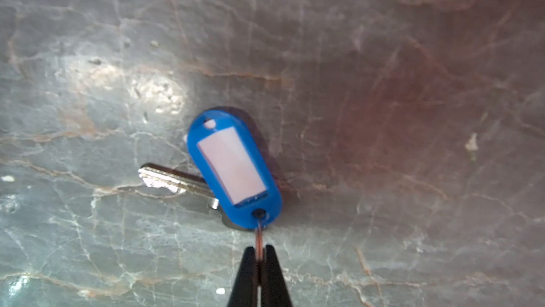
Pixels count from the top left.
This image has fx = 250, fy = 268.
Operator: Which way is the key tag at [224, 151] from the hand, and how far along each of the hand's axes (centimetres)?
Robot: 1.1 to the left, then 4.3 up, then 0.8 forward
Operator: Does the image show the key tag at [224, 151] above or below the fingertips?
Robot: above
